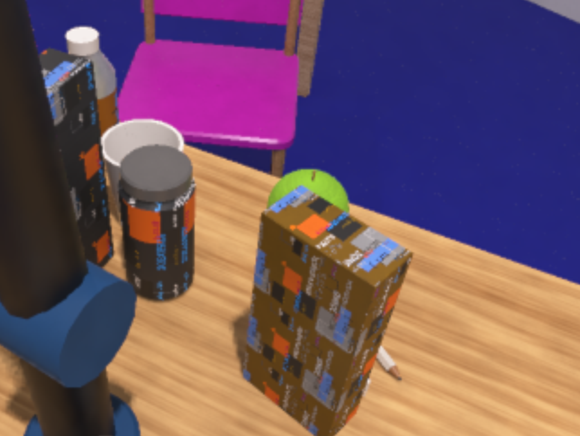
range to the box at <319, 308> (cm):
41.5
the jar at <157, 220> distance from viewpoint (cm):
50.4
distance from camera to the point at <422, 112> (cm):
256.6
